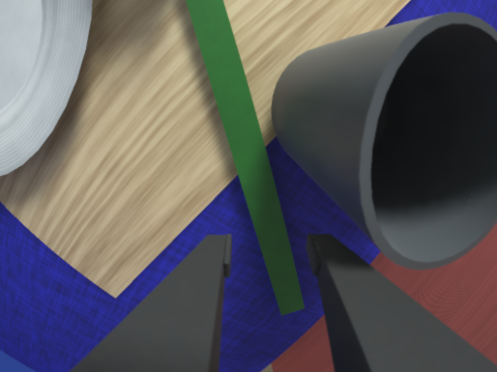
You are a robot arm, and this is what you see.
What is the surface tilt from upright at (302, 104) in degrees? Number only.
0

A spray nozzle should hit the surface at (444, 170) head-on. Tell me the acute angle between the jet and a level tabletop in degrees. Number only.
0

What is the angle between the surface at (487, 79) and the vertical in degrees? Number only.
0

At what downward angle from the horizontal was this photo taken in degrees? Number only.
68

